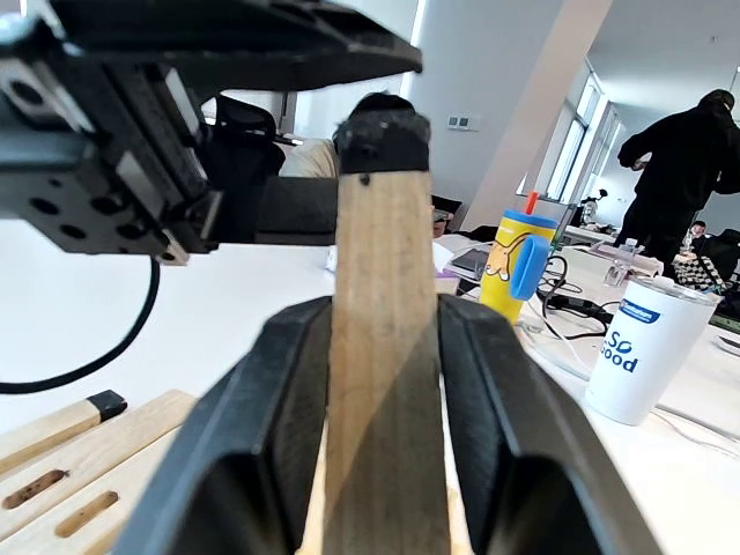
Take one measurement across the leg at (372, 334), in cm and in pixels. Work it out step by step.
Real size ≈ 2.8 cm
Opposite edges: (331, 336), (436, 332)
Size in the image = sqrt((436 - 331)^2 + (336 - 332)^2) = 105 px
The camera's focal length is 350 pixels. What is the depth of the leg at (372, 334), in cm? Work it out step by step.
Depth = focal length * real size / size in the image = 350 * 2.8 / 105 = 9.3 cm
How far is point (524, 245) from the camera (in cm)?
52.5
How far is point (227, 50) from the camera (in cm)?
8.1
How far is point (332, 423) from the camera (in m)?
0.087
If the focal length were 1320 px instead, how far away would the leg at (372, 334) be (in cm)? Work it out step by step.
Depth = focal length * real size / size in the image = 1320 * 2.8 / 105 = 35.2 cm
